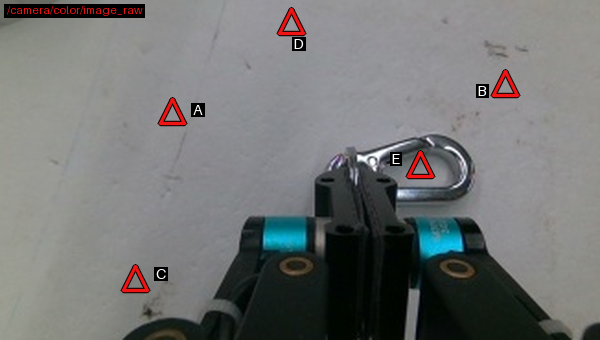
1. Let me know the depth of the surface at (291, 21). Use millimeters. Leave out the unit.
147
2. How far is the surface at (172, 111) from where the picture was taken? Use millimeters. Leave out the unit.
138
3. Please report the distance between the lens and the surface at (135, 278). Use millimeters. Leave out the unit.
123
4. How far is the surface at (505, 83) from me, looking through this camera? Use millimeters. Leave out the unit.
140
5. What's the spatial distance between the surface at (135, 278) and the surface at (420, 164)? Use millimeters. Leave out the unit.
98
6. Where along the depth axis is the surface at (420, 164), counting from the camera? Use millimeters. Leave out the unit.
133
